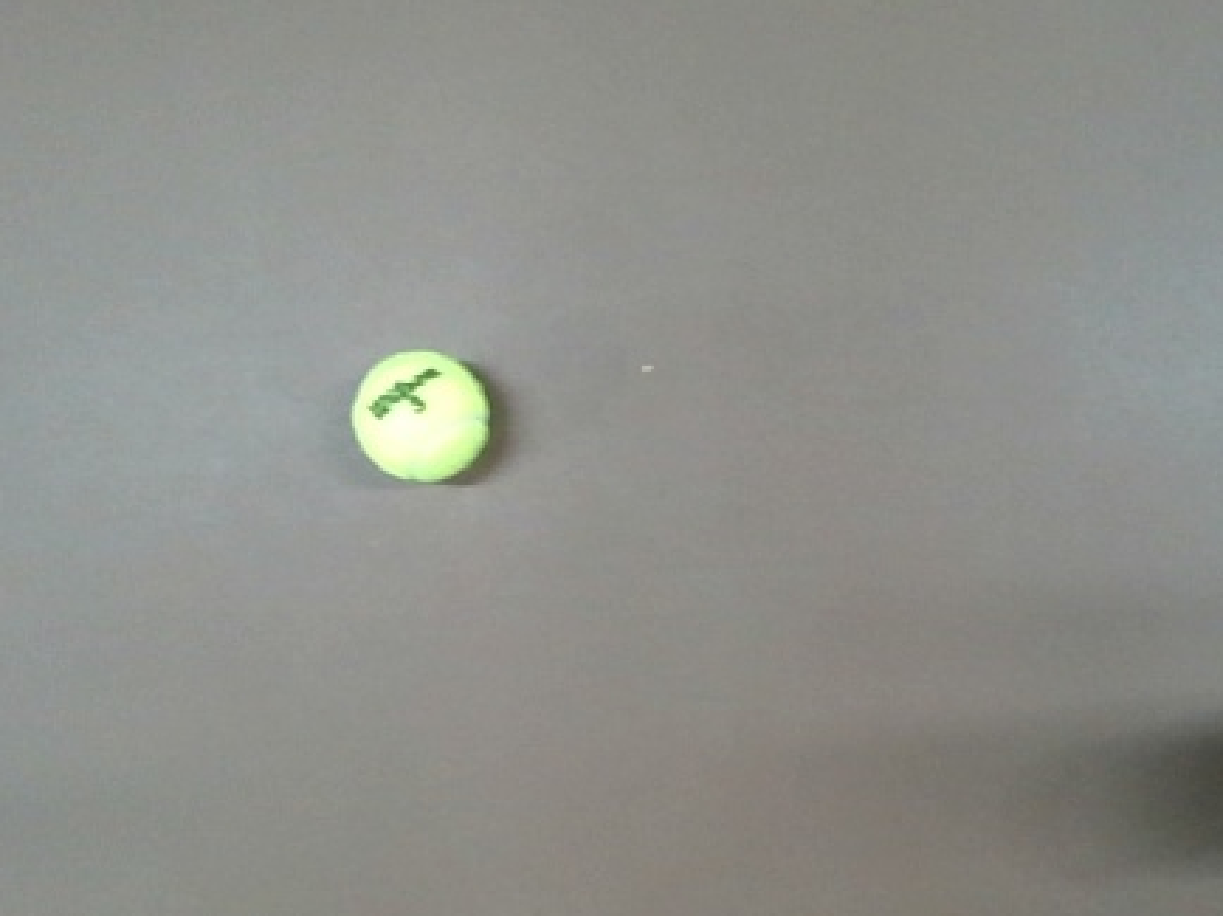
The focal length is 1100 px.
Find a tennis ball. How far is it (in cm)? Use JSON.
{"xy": [418, 404], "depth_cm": 55.3}
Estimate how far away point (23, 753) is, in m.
0.641
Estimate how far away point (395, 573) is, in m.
0.623
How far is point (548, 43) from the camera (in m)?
0.592
